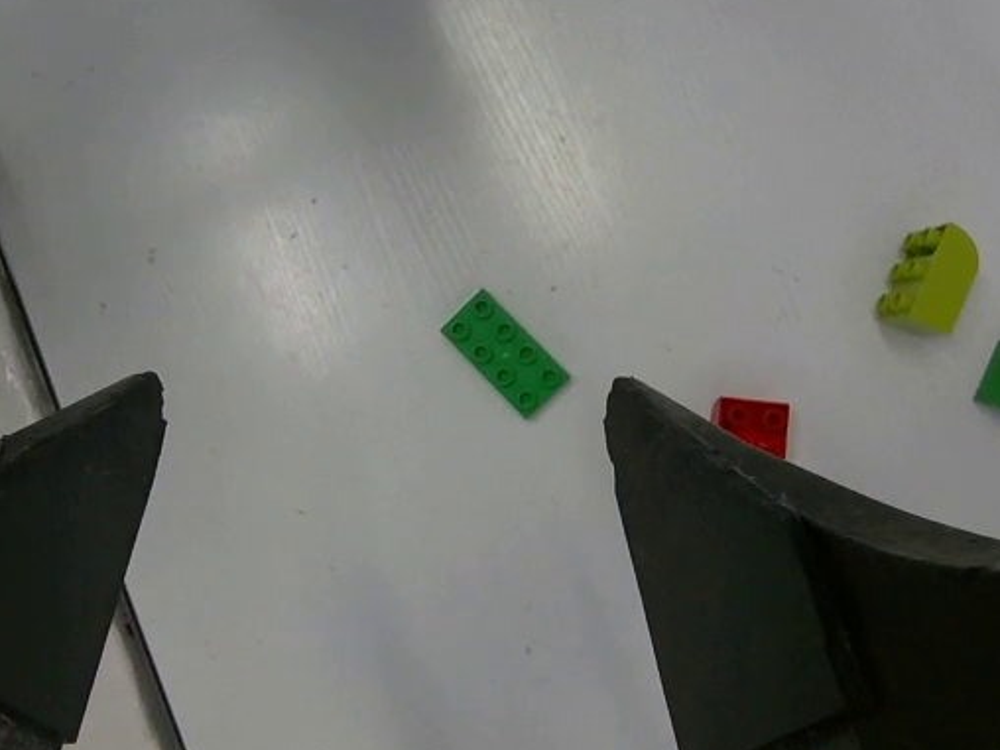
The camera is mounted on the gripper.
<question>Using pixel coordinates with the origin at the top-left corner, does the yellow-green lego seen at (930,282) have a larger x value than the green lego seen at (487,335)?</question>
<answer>Yes</answer>
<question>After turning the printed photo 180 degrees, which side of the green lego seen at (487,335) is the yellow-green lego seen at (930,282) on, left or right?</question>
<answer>Left</answer>
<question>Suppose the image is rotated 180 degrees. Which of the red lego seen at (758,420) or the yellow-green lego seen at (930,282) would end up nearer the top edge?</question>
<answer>The red lego</answer>
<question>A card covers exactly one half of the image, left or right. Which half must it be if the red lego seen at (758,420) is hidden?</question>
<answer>Right</answer>
